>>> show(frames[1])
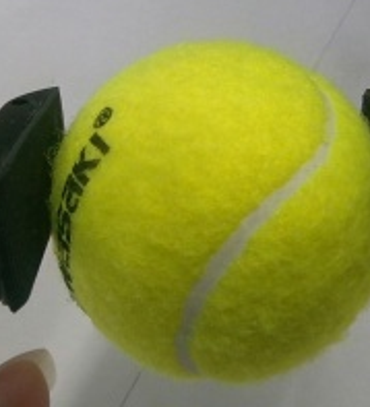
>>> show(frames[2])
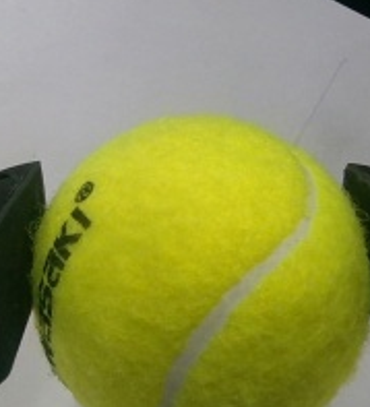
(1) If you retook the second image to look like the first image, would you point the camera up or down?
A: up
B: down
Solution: B: down
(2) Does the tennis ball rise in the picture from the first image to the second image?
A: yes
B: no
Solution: B: no
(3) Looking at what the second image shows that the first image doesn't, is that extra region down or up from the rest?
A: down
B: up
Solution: B: up
